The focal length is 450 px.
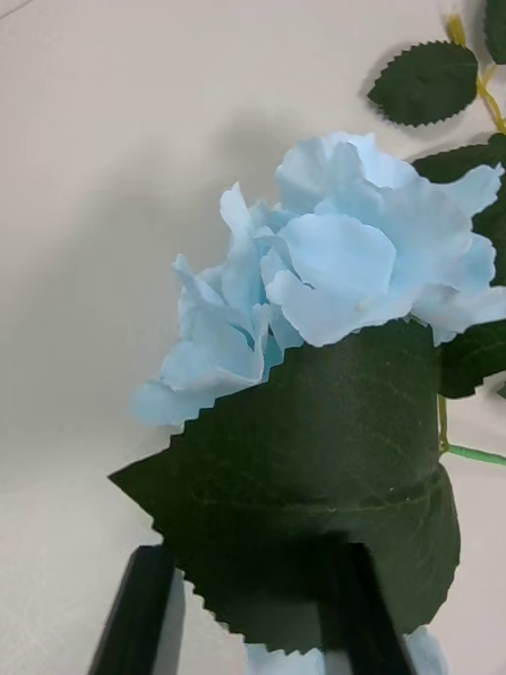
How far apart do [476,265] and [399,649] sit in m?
0.080

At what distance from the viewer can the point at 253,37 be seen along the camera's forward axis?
0.515 ft

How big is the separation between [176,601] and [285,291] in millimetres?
67

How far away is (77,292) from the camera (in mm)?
155

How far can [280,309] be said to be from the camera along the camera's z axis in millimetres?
99

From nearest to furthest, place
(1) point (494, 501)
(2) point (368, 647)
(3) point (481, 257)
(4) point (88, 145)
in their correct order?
(2) point (368, 647) < (3) point (481, 257) < (4) point (88, 145) < (1) point (494, 501)

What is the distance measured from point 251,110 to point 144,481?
13.5cm

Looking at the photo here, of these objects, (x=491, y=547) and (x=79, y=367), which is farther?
(x=491, y=547)

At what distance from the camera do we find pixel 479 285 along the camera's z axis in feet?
0.341

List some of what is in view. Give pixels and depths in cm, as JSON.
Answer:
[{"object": "blue flower", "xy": [327, 267], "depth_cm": 10.3}]

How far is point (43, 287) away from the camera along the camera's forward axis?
0.496 ft

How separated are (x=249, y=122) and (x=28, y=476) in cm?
15.3

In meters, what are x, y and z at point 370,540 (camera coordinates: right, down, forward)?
(0.025, 0.044, 0.096)

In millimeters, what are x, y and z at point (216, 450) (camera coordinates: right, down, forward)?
(-7, 23, 89)

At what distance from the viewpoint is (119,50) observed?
145mm

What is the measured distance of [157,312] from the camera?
0.164 m

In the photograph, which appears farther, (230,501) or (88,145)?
(88,145)

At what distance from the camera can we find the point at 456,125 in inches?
7.31
